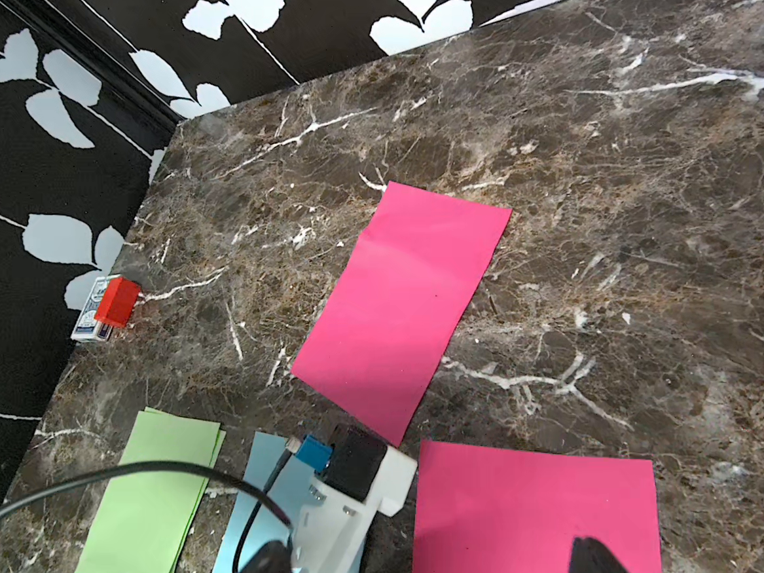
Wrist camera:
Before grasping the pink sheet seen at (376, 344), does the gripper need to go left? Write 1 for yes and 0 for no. 1
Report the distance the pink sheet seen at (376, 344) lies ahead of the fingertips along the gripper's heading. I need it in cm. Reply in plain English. Ignoring sideways offset, the pink sheet seen at (376, 344) is ahead of the fingertips along the tool axis by 27.7 centimetres.
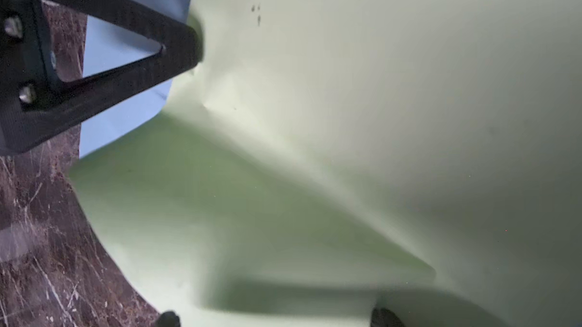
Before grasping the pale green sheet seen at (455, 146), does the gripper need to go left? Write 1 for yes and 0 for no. 0
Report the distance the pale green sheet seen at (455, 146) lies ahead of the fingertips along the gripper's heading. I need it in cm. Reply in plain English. Ignoring sideways offset, the pale green sheet seen at (455, 146) is ahead of the fingertips along the tool axis by 0.7 centimetres.
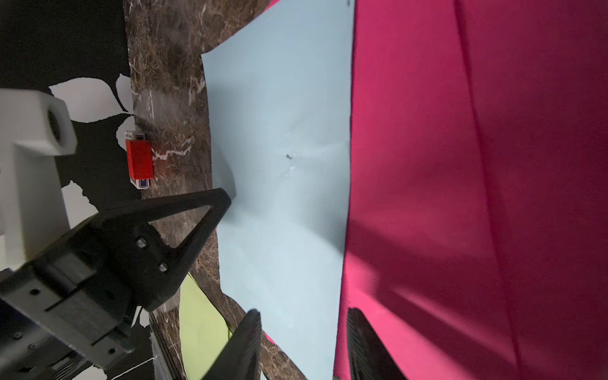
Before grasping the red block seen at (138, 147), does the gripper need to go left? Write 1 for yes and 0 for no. 1
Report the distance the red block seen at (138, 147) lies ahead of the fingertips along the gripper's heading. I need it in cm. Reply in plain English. Ignoring sideways offset, the red block seen at (138, 147) is ahead of the fingertips along the tool axis by 26.7 centimetres.
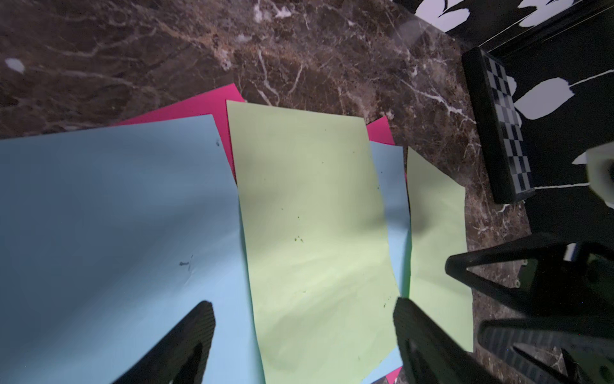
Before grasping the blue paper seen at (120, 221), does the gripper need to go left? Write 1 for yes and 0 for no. 1
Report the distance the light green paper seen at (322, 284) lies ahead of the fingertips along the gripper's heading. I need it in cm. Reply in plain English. Ignoring sideways offset, the light green paper seen at (322, 284) is ahead of the fingertips along the tool axis by 6.1 centimetres.
